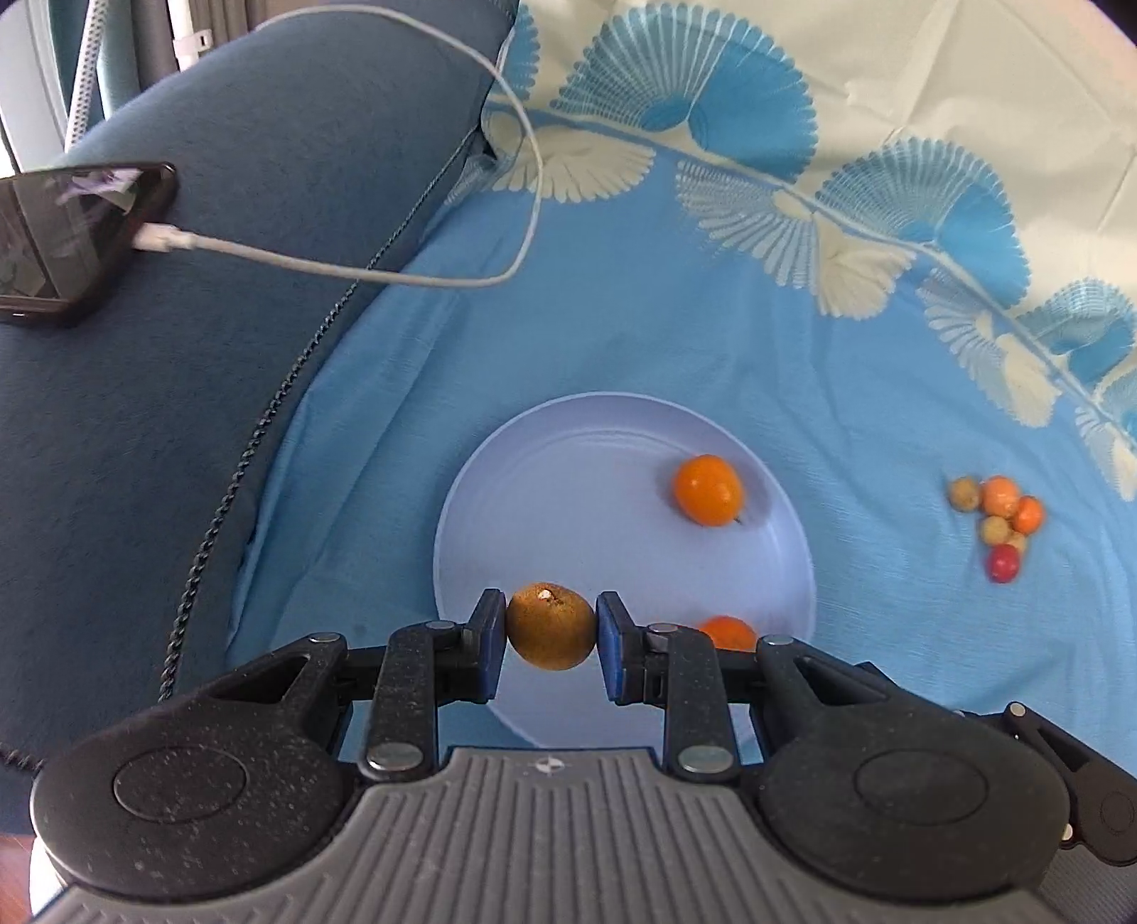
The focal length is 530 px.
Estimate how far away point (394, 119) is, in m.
0.253
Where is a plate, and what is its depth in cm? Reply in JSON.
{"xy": [562, 495], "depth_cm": 26.7}
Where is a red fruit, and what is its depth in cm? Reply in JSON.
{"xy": [1004, 559], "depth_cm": 28.7}
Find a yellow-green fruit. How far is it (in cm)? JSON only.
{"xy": [551, 623], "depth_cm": 12.7}
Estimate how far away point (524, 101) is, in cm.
38.6
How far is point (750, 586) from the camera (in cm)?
25.9
